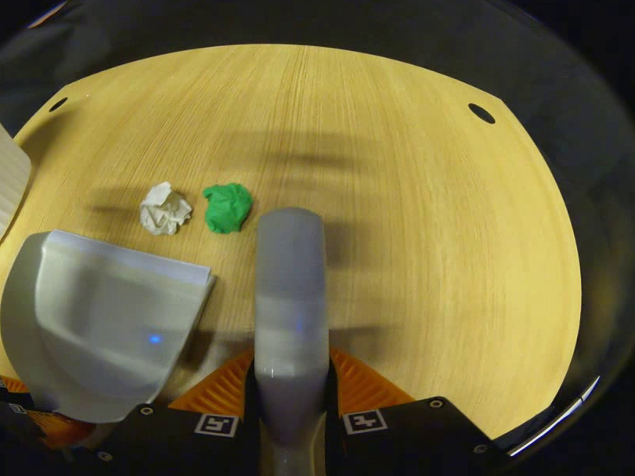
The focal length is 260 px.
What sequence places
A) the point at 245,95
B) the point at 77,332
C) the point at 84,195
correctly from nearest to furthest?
the point at 77,332 → the point at 84,195 → the point at 245,95

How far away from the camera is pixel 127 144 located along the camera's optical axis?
0.197 meters

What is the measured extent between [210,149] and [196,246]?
107 millimetres

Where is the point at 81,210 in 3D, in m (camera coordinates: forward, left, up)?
(0.162, 0.228, 0.033)

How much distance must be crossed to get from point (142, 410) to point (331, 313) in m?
0.133

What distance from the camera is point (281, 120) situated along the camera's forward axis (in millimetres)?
229

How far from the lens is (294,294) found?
0.111 meters

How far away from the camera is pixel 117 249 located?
15.5 cm

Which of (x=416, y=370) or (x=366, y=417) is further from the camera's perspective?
(x=416, y=370)

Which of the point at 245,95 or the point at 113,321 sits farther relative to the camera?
the point at 245,95

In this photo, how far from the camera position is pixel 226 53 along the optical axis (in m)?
0.290

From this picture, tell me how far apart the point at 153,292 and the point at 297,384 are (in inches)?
4.93

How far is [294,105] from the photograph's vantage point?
242mm

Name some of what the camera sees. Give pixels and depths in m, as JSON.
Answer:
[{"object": "dustpan", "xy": [100, 321], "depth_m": 0.130}, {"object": "white crumpled paper", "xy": [164, 209], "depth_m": 0.153}, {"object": "small grey broom", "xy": [290, 282], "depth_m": 0.113}, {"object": "green wad", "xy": [228, 207], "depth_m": 0.161}]

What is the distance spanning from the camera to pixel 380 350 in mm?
159

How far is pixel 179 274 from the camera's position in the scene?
0.157 m

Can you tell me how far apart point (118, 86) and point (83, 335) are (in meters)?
0.430

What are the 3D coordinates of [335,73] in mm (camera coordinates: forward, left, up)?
(285, -36, 264)
